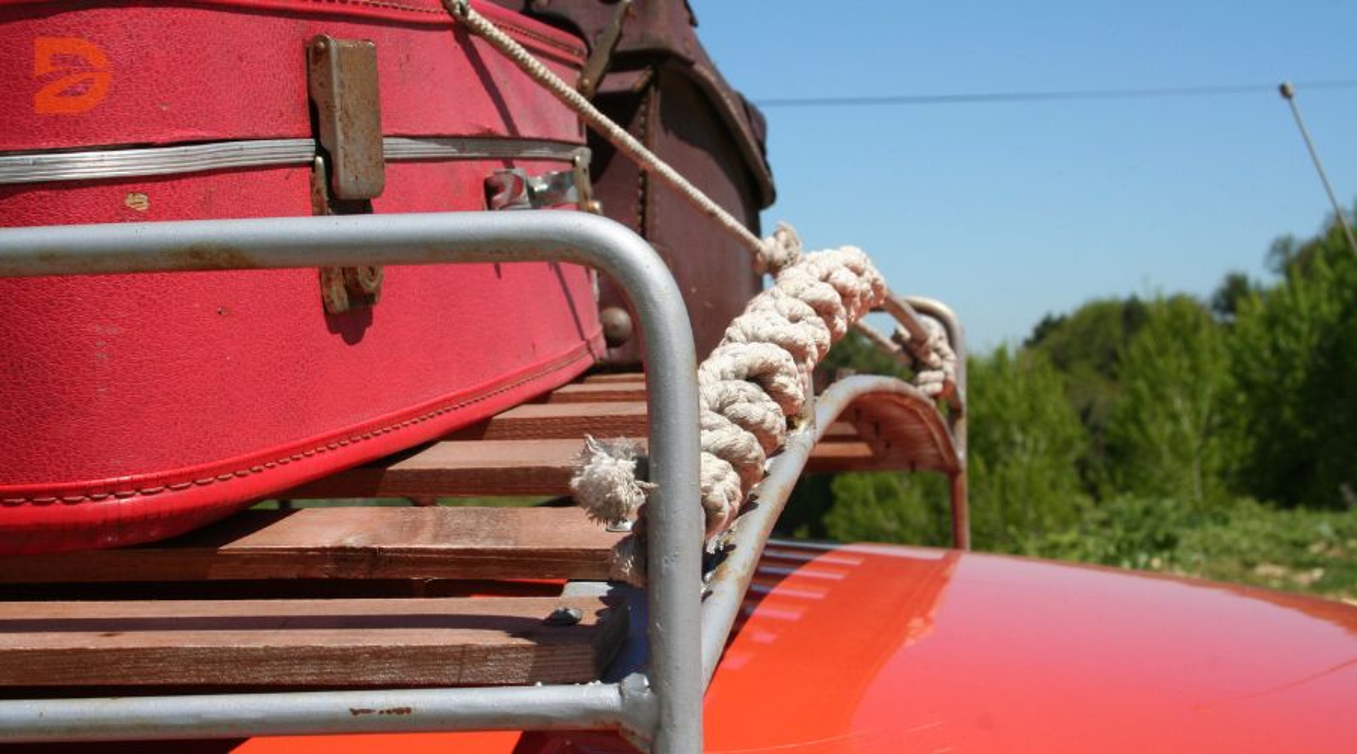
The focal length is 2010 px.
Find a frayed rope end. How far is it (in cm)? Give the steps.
Location: (609, 480)
Opposite edges: (605, 441), (612, 522)
Size in the image = √((612 - 605)² + (522 - 441)²) = 81 px
Physical size ≈ 3.8 cm
Distance from the camera = focal length · physical size / size in the image = 2010 · 3.8 / 81 = 94.3 cm
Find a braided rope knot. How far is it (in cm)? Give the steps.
Location: (747, 385)
Opposite edges: (620, 551), (861, 252)
Size in the image = √((861 - 620)² + (551 - 252)²) = 384 px
Physical size ≈ 20.3 cm
Distance from the camera = focal length · physical size / size in the image = 2010 · 20.3 / 384 = 106.3 cm
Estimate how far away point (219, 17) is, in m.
1.13
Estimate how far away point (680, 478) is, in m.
0.91
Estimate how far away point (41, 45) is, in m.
1.07
